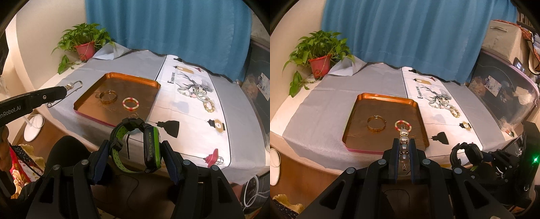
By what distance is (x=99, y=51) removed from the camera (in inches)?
23.96

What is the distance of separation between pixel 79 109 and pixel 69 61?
60.2cm

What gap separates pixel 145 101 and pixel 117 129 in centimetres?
23.7

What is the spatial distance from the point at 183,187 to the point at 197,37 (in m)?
0.742

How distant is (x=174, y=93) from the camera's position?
37.5cm

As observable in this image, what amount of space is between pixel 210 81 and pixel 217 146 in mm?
441

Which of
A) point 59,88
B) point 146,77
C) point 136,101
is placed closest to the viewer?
point 59,88

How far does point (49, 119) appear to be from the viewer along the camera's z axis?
81.4 centimetres

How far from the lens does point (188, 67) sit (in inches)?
22.51

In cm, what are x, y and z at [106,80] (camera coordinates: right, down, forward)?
(-12.9, -15.0, 43.8)

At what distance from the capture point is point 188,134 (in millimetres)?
260

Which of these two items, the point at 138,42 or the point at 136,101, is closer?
the point at 136,101

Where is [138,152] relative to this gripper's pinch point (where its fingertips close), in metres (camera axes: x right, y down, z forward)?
(0.009, 0.075, 0.156)

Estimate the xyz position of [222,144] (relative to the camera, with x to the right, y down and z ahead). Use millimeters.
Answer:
(268, 94, 229)

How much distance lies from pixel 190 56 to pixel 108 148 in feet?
2.357

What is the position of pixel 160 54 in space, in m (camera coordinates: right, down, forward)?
(0.182, -0.430, 0.645)

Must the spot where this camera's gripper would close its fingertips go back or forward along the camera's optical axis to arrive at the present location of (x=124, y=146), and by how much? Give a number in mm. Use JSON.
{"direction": "forward", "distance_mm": 168}

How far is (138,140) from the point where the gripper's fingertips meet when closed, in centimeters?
12.8

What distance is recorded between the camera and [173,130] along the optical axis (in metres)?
0.270

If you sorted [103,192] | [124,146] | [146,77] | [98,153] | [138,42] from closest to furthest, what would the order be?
[98,153] < [124,146] < [146,77] < [103,192] < [138,42]

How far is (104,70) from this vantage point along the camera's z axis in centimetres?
51.0

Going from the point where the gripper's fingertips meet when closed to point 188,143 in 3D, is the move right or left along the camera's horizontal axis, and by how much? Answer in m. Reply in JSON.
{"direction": "right", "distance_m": 0.140}

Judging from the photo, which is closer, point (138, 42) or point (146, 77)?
point (146, 77)

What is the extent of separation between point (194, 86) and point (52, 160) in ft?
2.005

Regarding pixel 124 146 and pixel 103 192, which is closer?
pixel 124 146

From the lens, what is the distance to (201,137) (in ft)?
0.823

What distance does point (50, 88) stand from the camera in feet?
0.335
